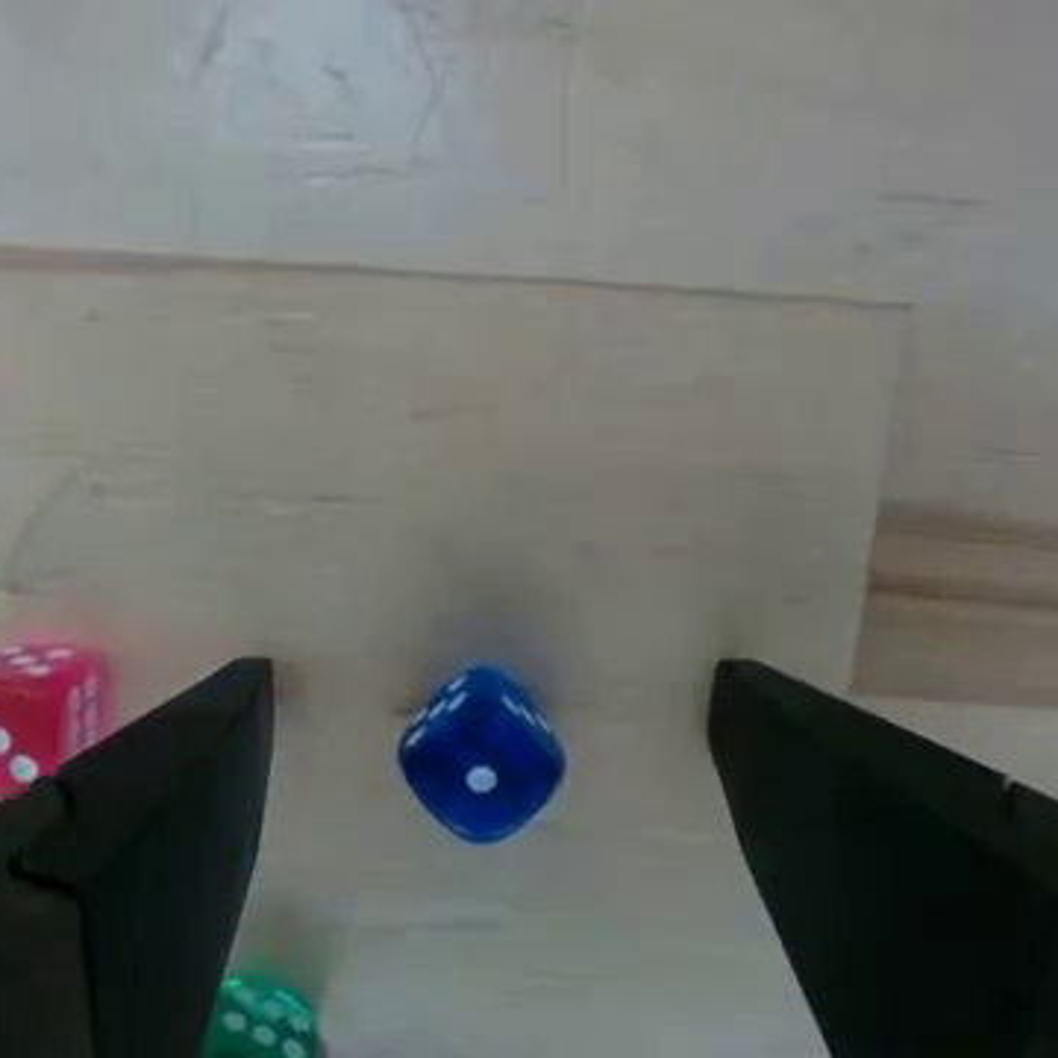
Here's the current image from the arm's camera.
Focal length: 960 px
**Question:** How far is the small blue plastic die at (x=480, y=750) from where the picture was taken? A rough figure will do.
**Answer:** about 10 cm

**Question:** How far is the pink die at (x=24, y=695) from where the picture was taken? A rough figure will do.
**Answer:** about 10 cm

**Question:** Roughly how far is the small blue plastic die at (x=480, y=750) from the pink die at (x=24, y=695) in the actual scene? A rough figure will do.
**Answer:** about 5 cm

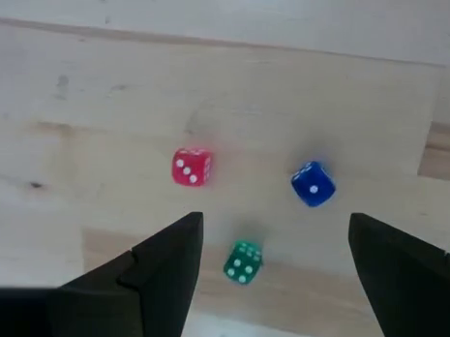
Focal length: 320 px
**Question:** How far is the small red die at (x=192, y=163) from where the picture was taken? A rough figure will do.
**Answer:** about 13 cm

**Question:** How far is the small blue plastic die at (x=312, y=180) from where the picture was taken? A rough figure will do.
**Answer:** about 13 cm

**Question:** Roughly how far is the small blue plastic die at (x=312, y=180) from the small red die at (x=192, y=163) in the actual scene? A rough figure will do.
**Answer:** about 5 cm

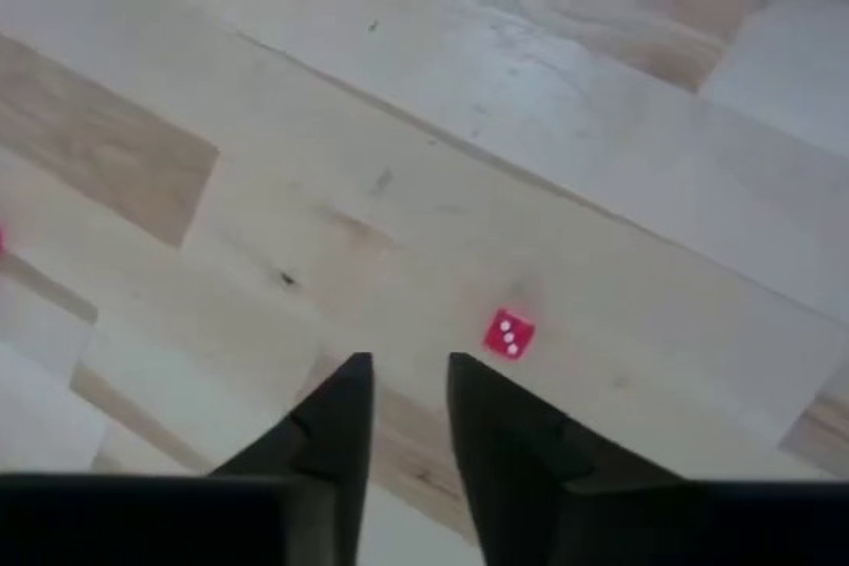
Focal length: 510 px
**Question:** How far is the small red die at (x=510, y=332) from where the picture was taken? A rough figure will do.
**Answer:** about 17 cm

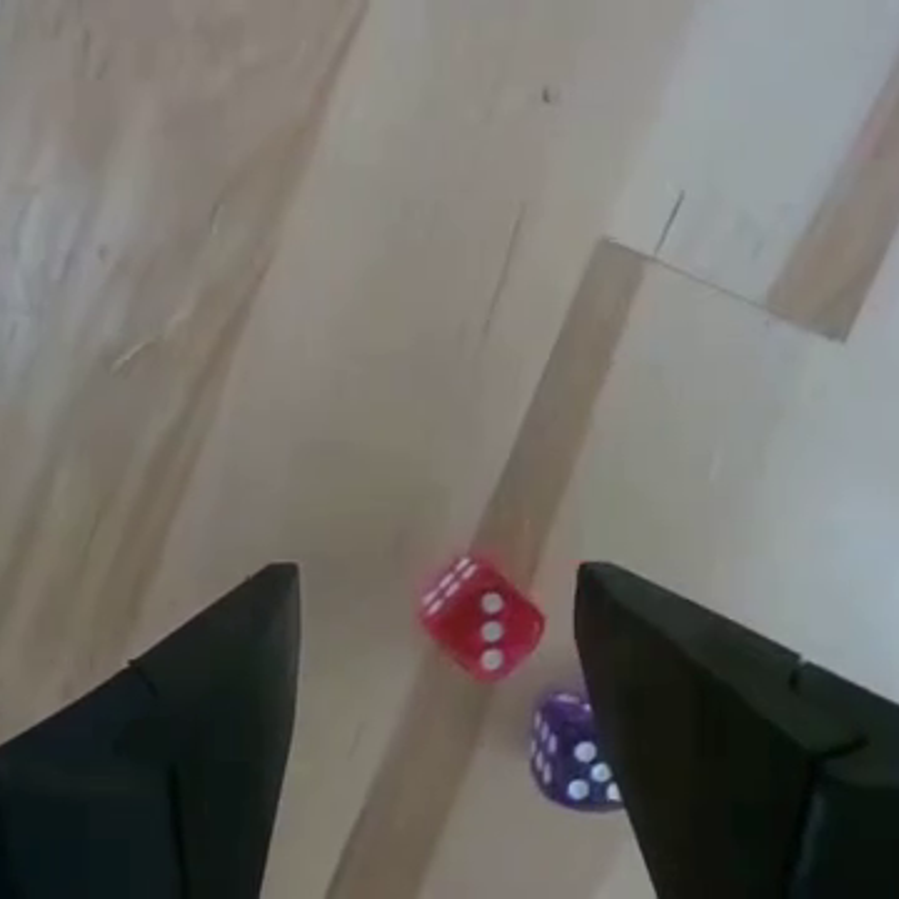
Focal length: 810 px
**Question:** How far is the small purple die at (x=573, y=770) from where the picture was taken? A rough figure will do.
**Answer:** about 12 cm

